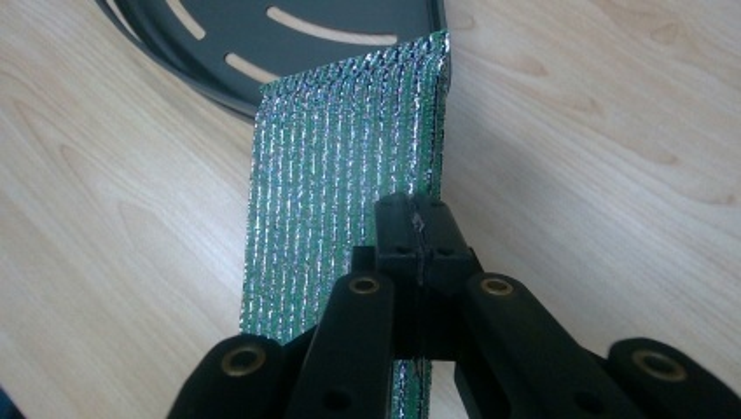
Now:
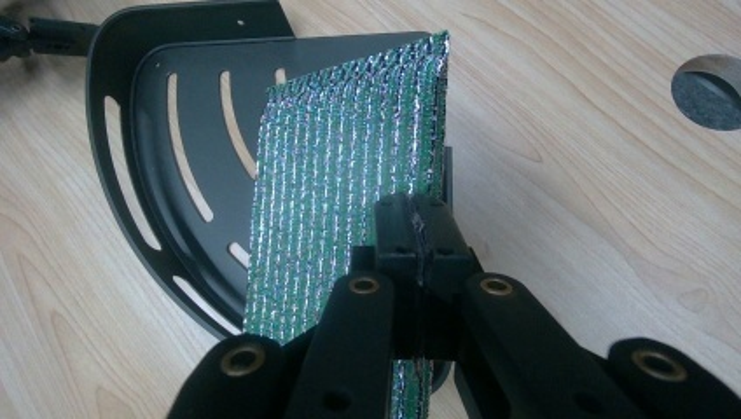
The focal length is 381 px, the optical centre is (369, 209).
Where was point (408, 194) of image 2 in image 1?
moved
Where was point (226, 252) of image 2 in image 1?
[223, 63]
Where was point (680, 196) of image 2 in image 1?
out of view
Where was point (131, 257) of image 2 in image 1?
[130, 85]
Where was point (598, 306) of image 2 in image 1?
[580, 54]
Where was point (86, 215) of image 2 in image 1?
[76, 54]
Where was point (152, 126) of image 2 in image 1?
out of view
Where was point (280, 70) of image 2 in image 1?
out of view
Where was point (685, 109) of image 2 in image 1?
out of view
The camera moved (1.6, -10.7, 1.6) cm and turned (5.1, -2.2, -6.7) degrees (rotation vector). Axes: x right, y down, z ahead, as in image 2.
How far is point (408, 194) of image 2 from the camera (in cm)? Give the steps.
In image 1: it moved, so can't triangulate
Estimated depth ≈ 12.4 cm
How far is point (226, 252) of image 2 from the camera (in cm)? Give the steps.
In image 1: (223, 63)
Lens distortion: small
With the camera's turn undone = (223, 63) rotated by (-5.1, 2.2, 6.7) degrees = (259, 88)
Shift in y = 88 − 252 = -164 px
Pixels from centre = 88 − 209 = -121 px
Depth = (focal length × move down − pixels from centre × move ahead) / shift = (381 × (-10.7) − (-121) × 1.6) / (-164) = (-4076.7 − (-193.6)) / (-164) = -3883.1 / (-164) = 23.7 cm
